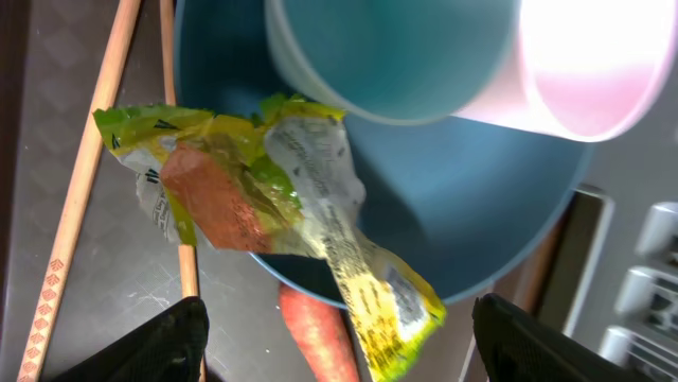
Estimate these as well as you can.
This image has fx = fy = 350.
[INFO] the carrot at (311, 317) distance to camera: 17.4 cm
[INFO] Cam-frame fingertip up/down to face the carrot at (311, 317): Down
[INFO] the carrot at (311, 317) left-right relation to gripper: Left
